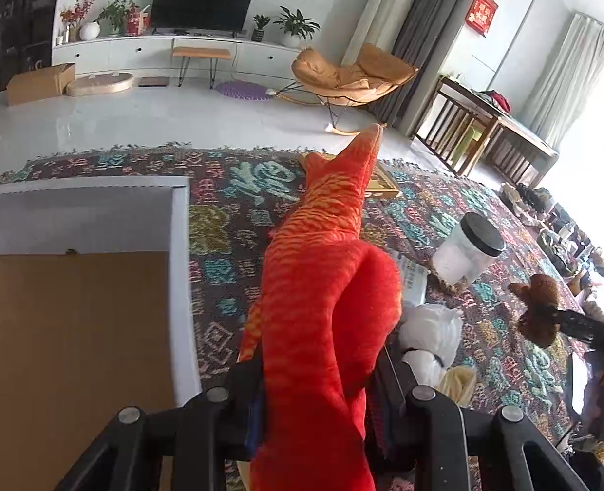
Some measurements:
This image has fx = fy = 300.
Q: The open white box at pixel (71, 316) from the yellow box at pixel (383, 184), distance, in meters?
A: approximately 0.581 meters
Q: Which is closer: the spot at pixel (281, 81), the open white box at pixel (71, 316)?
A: the open white box at pixel (71, 316)
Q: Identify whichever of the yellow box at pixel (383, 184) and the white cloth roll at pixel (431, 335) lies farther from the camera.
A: the yellow box
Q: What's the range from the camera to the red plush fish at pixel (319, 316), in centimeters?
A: approximately 8.6 centimeters
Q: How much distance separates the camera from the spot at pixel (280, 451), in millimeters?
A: approximately 76 millimeters
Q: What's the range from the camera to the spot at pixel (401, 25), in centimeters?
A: approximately 216.1 centimeters
